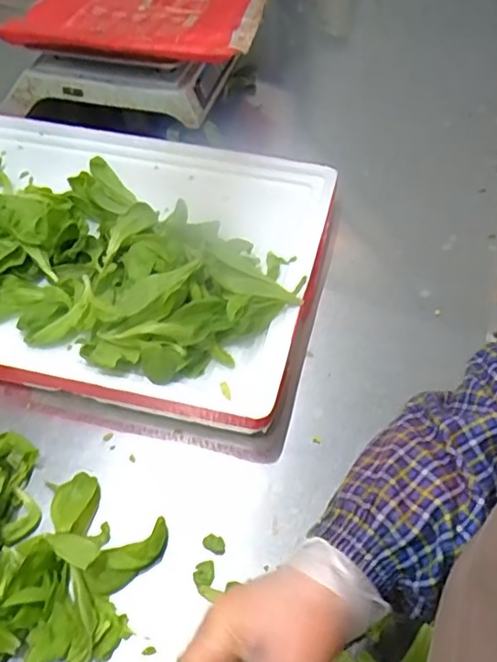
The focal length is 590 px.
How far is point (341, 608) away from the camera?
1.016ft

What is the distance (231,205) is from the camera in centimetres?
81.6

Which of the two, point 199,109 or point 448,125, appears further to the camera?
point 448,125

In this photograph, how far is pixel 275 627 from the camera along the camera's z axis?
1.002ft

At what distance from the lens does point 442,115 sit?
3.075 ft

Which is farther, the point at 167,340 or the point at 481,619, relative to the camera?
the point at 167,340

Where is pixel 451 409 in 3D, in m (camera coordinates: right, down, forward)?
(0.137, 0.053, 0.391)

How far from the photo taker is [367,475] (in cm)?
36.0

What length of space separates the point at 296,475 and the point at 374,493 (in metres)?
0.20

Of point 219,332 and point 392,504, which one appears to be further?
point 219,332

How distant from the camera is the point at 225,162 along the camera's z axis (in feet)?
2.53

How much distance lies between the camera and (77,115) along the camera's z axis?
873mm

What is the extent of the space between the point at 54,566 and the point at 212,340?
9.37 inches

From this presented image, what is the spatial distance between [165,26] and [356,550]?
30.74 inches

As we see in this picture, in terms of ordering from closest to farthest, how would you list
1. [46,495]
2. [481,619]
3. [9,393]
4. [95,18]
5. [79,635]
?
1. [481,619]
2. [79,635]
3. [46,495]
4. [9,393]
5. [95,18]

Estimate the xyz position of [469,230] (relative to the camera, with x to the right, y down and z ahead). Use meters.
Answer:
(0.290, -0.131, 0.763)

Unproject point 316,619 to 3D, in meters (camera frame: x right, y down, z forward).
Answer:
(0.036, 0.151, 0.306)

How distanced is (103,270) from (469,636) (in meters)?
0.48

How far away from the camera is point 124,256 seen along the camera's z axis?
62.3cm

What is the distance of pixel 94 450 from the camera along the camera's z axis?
0.56 metres

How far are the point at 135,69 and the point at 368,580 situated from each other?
694mm

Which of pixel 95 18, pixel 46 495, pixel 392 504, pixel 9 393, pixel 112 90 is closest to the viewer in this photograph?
pixel 392 504

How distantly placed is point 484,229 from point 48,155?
597mm
